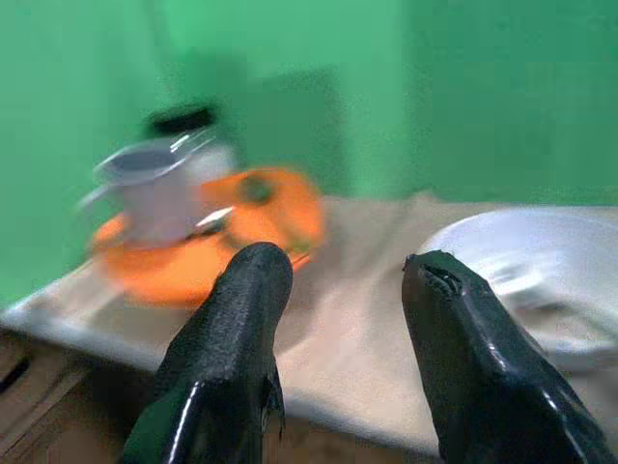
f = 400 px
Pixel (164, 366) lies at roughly 63 millimetres from the camera.
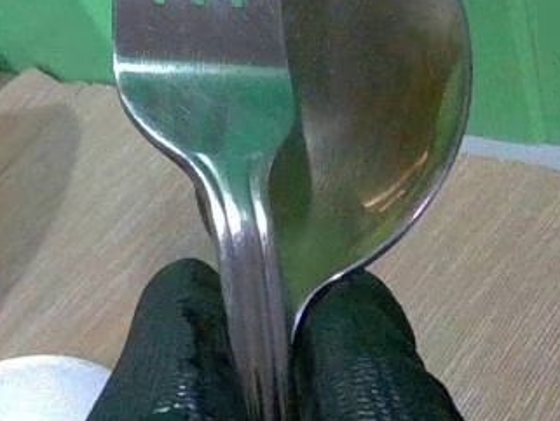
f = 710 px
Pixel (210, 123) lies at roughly 105 millimetres from the camera.
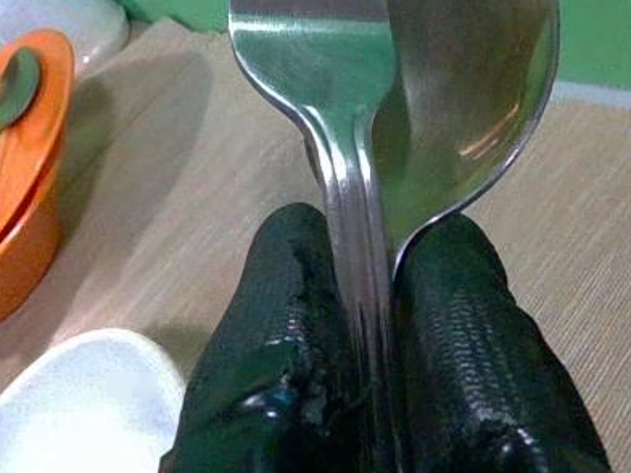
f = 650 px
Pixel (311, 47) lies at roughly 105 millimetres from the camera.
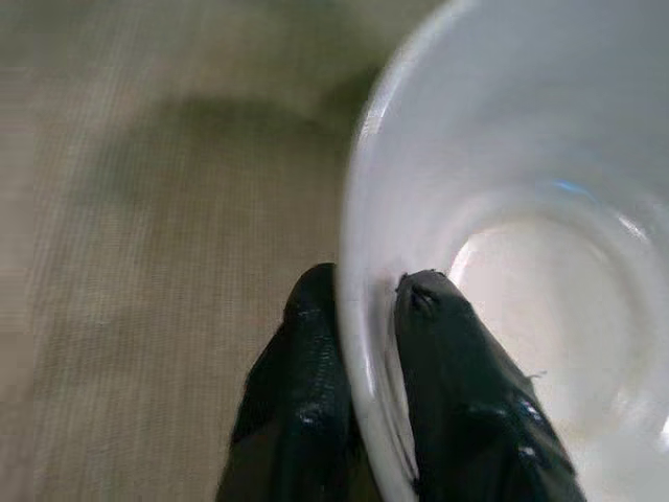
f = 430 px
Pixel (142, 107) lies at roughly 134 millimetres from the camera.
